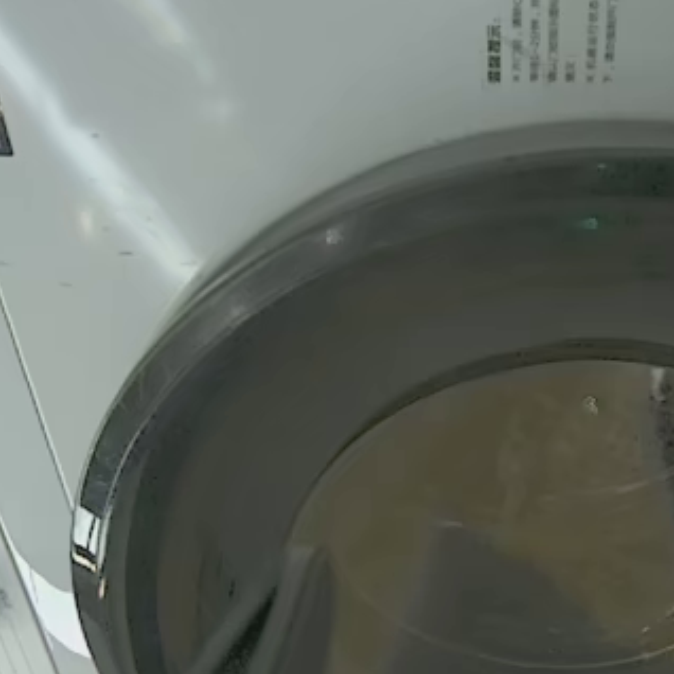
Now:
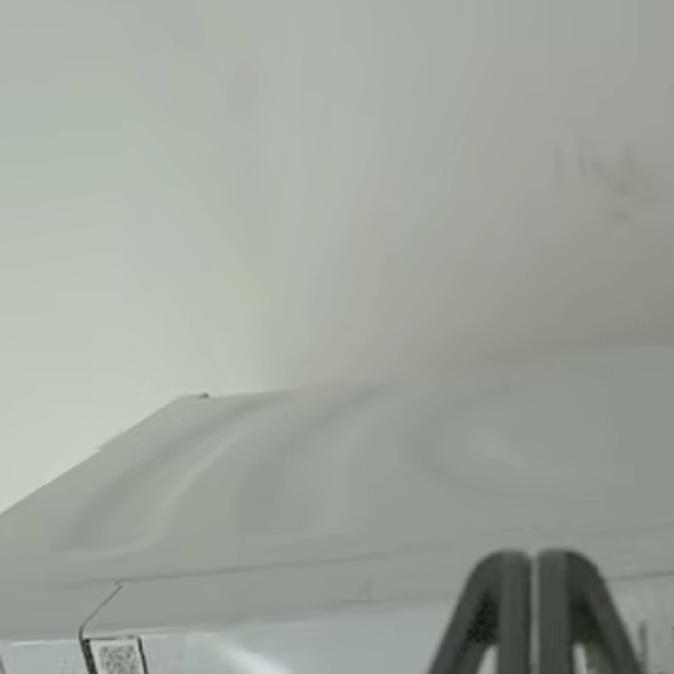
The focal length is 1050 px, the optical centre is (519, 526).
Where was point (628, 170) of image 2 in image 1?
out of view
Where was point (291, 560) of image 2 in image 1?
out of view
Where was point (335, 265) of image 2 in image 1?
out of view
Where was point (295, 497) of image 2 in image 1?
out of view
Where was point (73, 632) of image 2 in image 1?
out of view
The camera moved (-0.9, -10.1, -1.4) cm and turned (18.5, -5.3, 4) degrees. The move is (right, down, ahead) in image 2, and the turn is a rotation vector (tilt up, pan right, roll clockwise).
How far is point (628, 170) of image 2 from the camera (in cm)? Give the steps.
Match in image 1: out of view, so can't triangulate
Estimated depth ≈ 93.2 cm
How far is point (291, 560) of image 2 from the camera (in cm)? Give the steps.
Match in image 1: out of view, so can't triangulate
Estimated depth ≈ 47.4 cm
